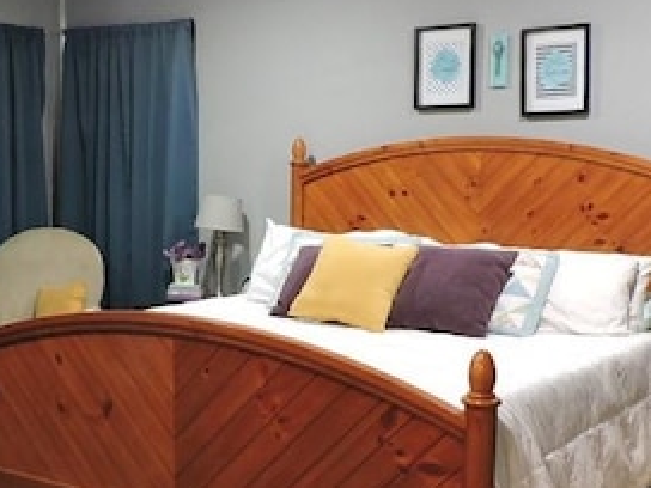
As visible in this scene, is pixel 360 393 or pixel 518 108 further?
pixel 518 108

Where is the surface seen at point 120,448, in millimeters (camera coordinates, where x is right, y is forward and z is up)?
(-635, 3313, -634)

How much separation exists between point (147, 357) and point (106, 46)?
3.15 metres

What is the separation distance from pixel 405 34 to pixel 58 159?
7.57 ft

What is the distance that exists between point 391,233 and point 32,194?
2416mm

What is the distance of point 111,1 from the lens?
605cm

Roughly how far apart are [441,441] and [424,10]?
9.08 ft

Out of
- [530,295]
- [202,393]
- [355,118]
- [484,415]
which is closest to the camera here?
[484,415]

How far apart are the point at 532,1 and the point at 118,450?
8.76 feet

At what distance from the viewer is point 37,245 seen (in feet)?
19.0

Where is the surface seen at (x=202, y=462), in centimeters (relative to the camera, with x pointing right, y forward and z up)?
(-36, 314, -64)

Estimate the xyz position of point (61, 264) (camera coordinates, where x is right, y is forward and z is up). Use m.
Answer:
(-1.42, 5.78, -0.11)

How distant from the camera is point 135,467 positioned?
129 inches

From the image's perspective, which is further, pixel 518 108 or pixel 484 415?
pixel 518 108

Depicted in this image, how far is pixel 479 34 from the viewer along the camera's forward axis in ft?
16.0

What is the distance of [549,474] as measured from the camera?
9.72ft

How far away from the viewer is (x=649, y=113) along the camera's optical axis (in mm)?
4538

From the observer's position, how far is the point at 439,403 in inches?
107

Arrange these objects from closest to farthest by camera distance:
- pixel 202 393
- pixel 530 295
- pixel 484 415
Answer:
pixel 484 415 < pixel 202 393 < pixel 530 295

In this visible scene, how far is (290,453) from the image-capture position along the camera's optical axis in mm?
2981

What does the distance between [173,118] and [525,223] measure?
2.01m

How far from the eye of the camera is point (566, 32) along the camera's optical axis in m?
4.67

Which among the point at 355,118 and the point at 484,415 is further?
the point at 355,118
